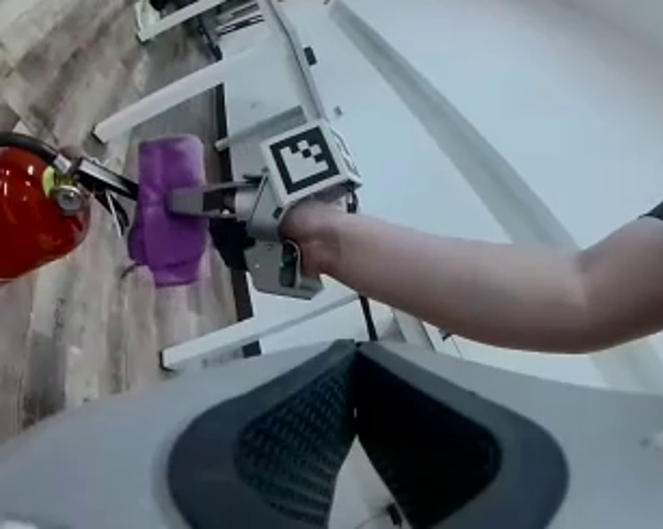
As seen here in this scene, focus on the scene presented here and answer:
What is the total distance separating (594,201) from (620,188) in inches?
6.44

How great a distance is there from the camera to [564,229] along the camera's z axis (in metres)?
1.146

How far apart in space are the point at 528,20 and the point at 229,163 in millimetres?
2445

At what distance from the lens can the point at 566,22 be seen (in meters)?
1.623

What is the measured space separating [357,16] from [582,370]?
2.987 m

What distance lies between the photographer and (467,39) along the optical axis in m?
1.797

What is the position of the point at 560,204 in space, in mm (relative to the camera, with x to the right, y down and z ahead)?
(972, -218, 1192)

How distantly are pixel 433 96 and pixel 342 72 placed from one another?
0.855 metres

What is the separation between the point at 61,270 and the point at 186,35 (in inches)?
99.16

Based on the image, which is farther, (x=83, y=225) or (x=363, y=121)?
(x=363, y=121)

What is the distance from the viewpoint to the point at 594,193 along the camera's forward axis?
115.9 centimetres

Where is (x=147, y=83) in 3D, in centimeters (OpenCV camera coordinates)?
(-94.3, -86.0, 135.2)

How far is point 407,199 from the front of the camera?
1582mm

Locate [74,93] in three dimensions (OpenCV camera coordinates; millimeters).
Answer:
(-843, -498, 806)

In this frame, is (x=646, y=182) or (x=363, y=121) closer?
(x=646, y=182)

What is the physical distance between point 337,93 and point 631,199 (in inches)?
75.01

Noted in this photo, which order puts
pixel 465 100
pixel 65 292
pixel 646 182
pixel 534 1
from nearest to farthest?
pixel 65 292
pixel 646 182
pixel 465 100
pixel 534 1

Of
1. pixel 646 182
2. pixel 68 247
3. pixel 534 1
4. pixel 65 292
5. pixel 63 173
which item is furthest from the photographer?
pixel 534 1

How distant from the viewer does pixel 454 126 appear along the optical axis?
1.652 metres

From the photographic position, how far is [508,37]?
170.5 centimetres

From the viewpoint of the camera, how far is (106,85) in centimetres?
99.3

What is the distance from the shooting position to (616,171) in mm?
1155

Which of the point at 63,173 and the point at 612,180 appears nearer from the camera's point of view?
the point at 63,173
